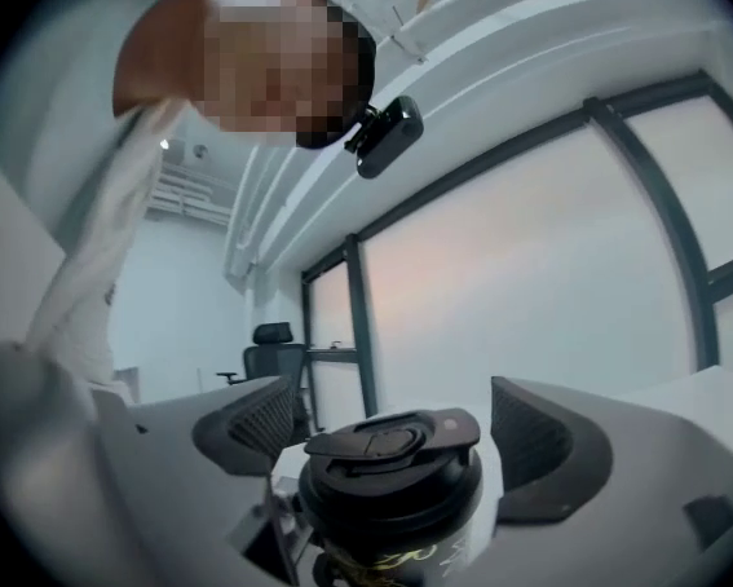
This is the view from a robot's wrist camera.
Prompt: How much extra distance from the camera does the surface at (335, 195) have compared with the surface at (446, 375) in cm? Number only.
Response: 24.4

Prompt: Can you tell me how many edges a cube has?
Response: A cube has 12 edges.

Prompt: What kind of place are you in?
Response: A white, office-like room

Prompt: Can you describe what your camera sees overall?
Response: I see a bright white room with large frosted windows in dark frames and white pipes along the ceiling. A black-lidded container sits between my gripper's jaws, with a black chair in the background. A person in a light top, with the face blurred out, leans in from the upper left.

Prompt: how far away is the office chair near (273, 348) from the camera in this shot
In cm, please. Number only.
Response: 150.2

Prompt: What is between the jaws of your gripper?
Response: A dark container with a black lid

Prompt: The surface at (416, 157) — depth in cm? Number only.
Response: 84.1

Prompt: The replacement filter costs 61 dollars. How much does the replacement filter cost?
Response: 61 dollars

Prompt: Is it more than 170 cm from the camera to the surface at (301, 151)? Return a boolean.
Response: False

